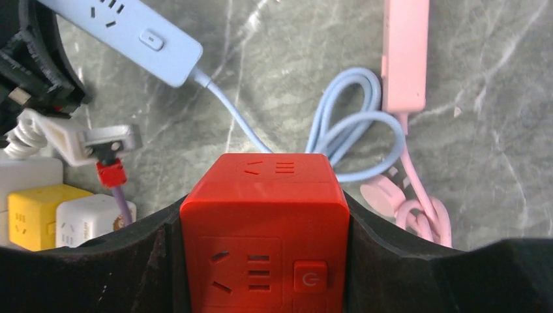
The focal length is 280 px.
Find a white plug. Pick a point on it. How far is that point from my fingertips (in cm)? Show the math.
Where the fingertips would meet: at (270, 190), depth ≈ 14.9 cm
White plug: at (89, 218), depth ≈ 28.5 cm
Forward = object depth - fingertip depth = 28.5 - 14.9 = 13.6 cm
Right of the fingertips ≈ -19.0 cm
Down from the fingertips ≈ 4.5 cm
Total distance = √(forward² + right² + down²) = √(13.6² + (-19.0)² + 4.5²) = 23.8 cm
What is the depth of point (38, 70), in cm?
19.3
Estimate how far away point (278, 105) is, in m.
0.281
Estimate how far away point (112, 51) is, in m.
0.330
